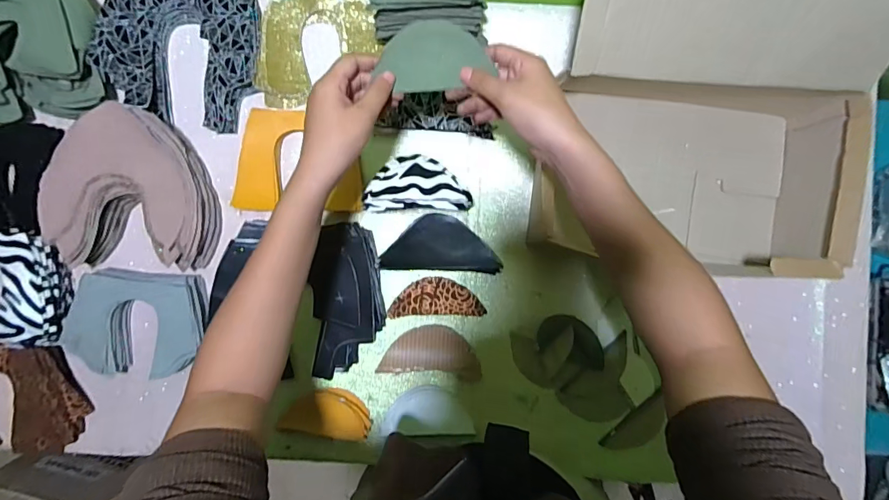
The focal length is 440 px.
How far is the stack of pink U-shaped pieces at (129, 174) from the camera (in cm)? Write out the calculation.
Edges: (37, 206), (221, 206)
True size: about 22.0 cm
Apparent size = 221 - 37 = 184 px
Depth = focal length * true size / apparent size = 440 * 22.0 / 184 = 52.6 cm
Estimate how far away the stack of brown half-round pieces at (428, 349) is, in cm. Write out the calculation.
Edges: (378, 364), (481, 375)
True size: about 13.2 cm
Apparent size = sqrt((481 - 378)^2 + (375 - 364)^2) = 104 px
Depth = focal length * true size / apparent size = 440 * 13.2 / 104 = 55.8 cm
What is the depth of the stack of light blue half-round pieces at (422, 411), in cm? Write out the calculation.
Edges: (380, 426), (474, 427)
True size: about 11.7 cm
Apparent size = sqrt((474 - 380)^2 + (427 - 426)^2) = 94 px
Depth = focal length * true size / apparent size = 440 * 11.7 / 94 = 54.8 cm
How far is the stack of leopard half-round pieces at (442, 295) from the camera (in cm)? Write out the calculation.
Edges: (387, 311), (486, 308)
True size: about 12.6 cm
Apparent size = sqrt((486 - 387)^2 + (311 - 308)^2) = 99 px
Depth = focal length * true size / apparent size = 440 * 12.6 / 99 = 56.0 cm
